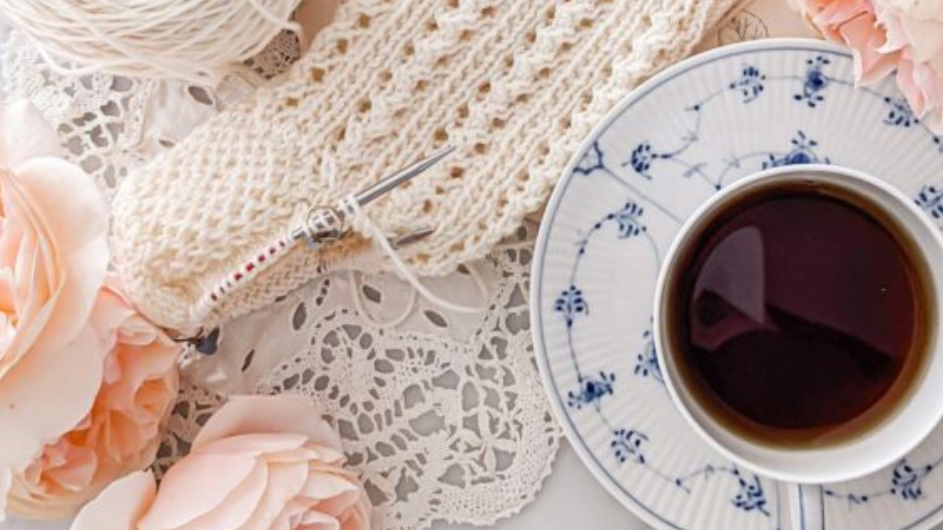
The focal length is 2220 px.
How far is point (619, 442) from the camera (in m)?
0.602
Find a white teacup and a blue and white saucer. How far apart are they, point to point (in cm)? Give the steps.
White teacup: pixel (892, 415), depth ≈ 58.0 cm
Blue and white saucer: pixel (631, 249), depth ≈ 60.0 cm
Gap in the image plane ≈ 7.9 cm
Depth gap = 60.0 − 58.0 = 2.0 cm
Distance = √(gap in the image plane² + depth gap²) = √(7.9² + 2.0²) = 8.1 cm
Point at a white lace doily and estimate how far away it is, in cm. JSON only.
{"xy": [343, 338], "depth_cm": 61.9}
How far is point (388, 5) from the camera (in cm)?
61.0
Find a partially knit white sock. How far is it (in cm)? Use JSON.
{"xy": [453, 69], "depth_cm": 61.2}
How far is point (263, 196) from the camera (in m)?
0.603
